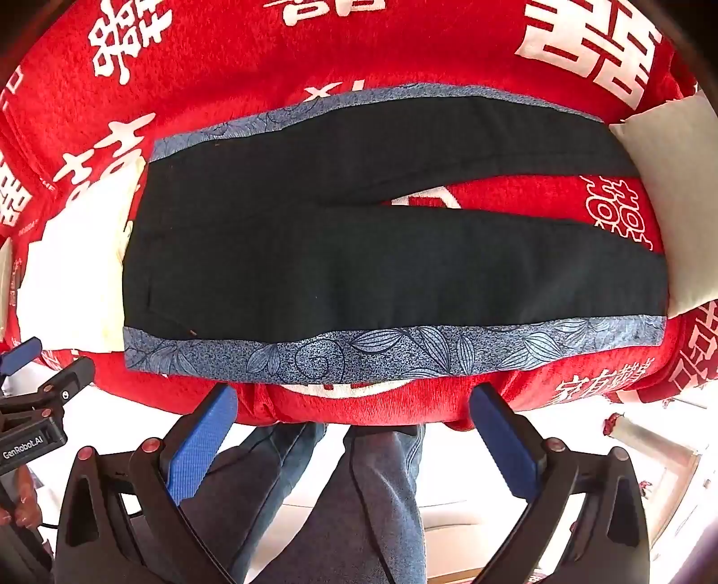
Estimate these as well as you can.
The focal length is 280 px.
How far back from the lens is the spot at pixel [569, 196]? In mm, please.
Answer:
262
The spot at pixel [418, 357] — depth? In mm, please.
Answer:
271
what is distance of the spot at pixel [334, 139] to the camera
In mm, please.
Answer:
292
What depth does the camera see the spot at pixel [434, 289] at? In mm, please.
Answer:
266
